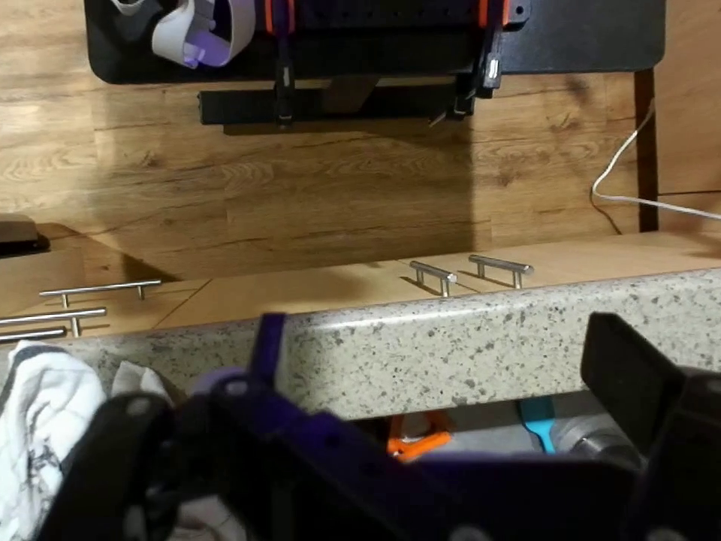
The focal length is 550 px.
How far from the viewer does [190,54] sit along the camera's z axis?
20.75 inches

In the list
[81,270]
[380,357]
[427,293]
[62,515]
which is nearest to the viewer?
[62,515]

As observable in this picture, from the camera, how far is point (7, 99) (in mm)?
1213

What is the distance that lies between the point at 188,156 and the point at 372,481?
132.1 centimetres

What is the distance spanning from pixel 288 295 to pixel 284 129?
64.8cm

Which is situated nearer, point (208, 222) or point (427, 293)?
point (427, 293)

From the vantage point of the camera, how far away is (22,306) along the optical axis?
92.0 cm

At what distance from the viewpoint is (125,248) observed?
130.0 cm

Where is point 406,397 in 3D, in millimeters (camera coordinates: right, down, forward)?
(41, 116, 503)

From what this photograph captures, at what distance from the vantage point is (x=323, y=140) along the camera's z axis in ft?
4.47

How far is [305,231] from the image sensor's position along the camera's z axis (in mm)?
1384

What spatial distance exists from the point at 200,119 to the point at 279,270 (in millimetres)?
411

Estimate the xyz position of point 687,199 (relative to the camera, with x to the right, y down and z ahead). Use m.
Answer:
(0.755, -0.164, 1.323)

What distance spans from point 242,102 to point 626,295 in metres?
0.98

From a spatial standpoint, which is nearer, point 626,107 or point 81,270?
point 81,270

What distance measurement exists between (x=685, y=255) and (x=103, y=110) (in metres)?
1.20

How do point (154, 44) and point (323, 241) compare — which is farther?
point (323, 241)

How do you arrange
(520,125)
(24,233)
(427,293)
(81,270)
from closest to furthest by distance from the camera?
1. (427,293)
2. (24,233)
3. (81,270)
4. (520,125)

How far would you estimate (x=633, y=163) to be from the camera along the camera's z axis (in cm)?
150.2

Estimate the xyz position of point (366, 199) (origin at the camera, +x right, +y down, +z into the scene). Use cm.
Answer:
(1.5, -18.0, 140.4)

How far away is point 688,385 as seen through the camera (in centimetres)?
12.3

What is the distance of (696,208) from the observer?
1300 millimetres

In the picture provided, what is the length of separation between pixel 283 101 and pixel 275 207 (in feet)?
2.54
